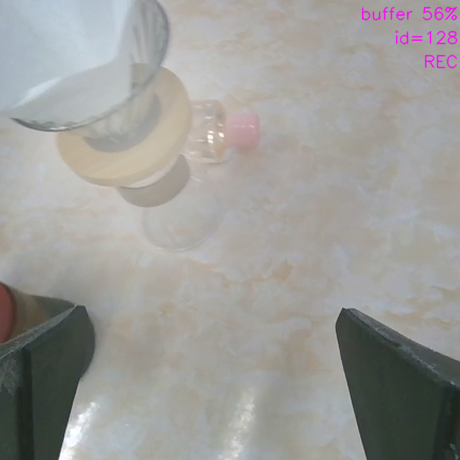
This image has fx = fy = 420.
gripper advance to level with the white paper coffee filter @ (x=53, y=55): 16 cm.
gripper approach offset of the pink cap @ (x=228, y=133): 27 cm.
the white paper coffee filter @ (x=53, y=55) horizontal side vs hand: Left.
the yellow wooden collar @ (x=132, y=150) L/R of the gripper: Left.
